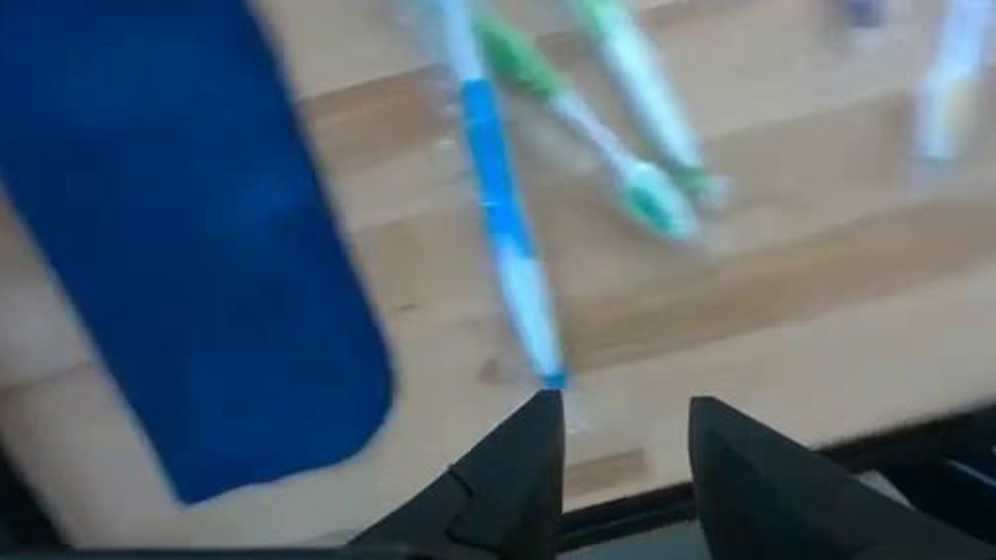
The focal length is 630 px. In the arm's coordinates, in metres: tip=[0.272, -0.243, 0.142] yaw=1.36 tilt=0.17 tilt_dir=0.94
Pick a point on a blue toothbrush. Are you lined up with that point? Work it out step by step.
Blue toothbrush: at (497, 207)
Spot straight below the gripper: (539, 210)
Error right in the picture ≈ -0.016 m
Error up in the picture ≈ 0.005 m
Picture right, in the arm's axes = (cos(yaw), sin(yaw)) = (cos(1.36), sin(1.36)) = (0.209, 0.978)
Picture up, in the arm's axes = (-sin(yaw), cos(yaw)) = (-0.978, 0.209)
Move = error right × picture right + error up × picture up = -0.016 × (0.209, 0.978) + 0.005 × (-0.978, 0.209) = (-0.008, -0.015) m
New position = tip + move = (0.272, -0.243) + (-0.008, -0.015) = (0.264, -0.258) m
Length of the move = √((-0.008)² + (-0.015)²) = 0.017 m
Lined up (within 0.02 m)? 0.017 < 0.02, so yes
